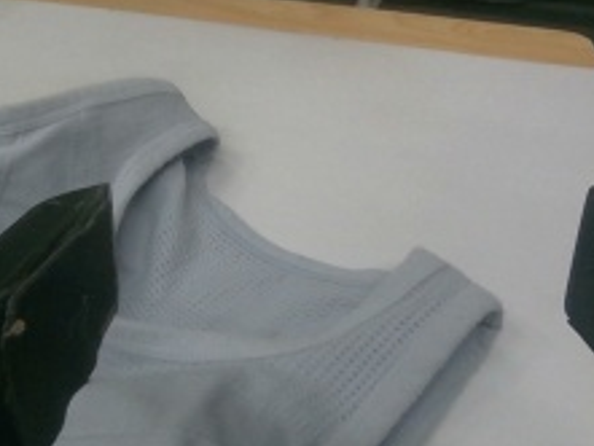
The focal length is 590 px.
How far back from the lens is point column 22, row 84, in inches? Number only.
16.2
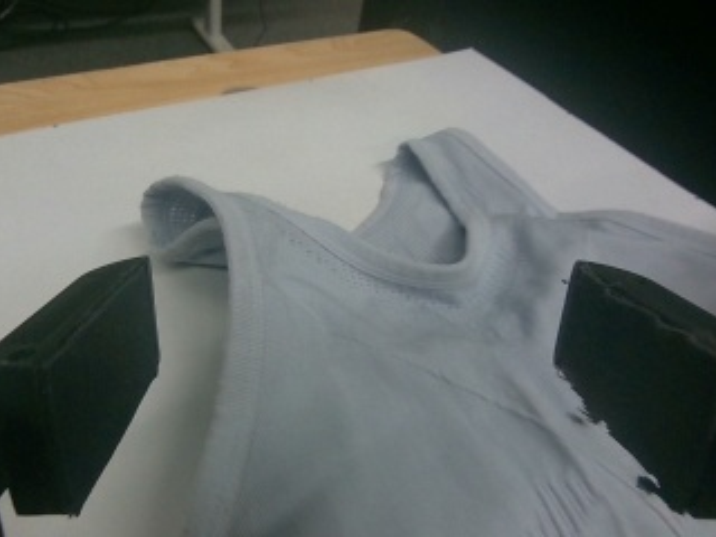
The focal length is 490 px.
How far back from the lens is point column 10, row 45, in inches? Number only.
55.9
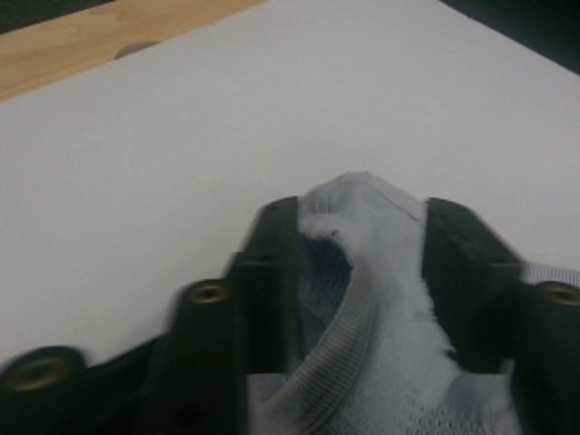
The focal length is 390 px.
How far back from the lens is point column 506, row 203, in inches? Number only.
8.9
